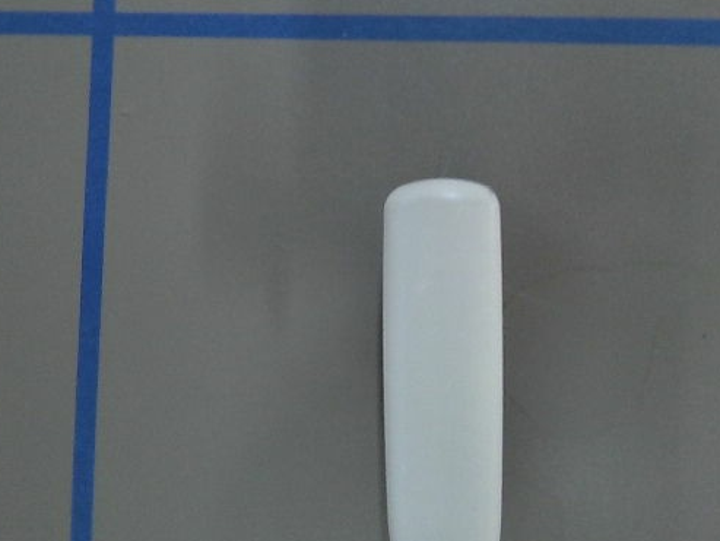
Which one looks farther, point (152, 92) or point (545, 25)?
point (152, 92)

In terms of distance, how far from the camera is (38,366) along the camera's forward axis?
290 millimetres

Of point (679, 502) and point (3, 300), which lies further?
point (3, 300)

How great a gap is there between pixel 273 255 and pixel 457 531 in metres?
0.125

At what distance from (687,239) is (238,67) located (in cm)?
18.4

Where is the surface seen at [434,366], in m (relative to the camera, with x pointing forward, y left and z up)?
(0.229, -0.025, -0.032)

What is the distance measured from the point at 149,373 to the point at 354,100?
14.1cm

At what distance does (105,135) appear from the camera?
27.8cm

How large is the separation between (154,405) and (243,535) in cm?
6.6

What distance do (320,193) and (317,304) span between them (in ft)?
0.146

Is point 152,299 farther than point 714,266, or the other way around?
point 152,299

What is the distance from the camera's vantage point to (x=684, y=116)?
249mm

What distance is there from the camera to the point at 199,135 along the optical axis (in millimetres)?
273

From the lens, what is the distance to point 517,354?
0.264m

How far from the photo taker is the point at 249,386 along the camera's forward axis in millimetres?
279

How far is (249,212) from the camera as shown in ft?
0.896

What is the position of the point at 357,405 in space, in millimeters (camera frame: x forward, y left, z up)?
(274, 1, -55)

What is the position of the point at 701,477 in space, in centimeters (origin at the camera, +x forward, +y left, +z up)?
(25.9, -13.0, -7.9)

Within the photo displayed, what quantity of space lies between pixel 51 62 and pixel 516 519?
265 millimetres

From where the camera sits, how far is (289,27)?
265 mm

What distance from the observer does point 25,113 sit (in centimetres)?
28.2
